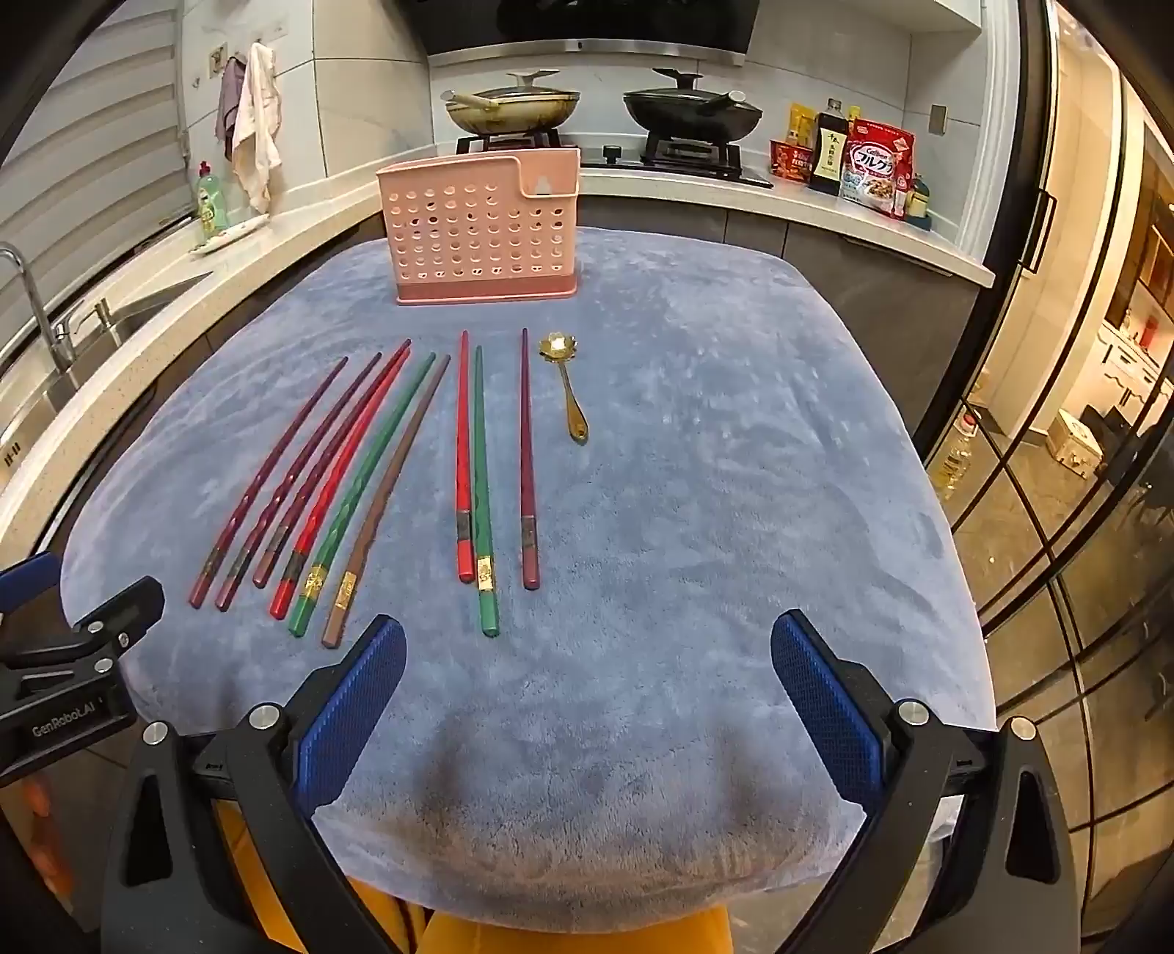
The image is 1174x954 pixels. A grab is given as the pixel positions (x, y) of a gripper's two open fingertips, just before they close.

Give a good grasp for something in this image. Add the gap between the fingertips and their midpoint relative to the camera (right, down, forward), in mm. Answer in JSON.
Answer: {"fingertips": [[527, 350], [588, 349]], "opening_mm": 47, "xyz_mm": [-25, -109, 335]}

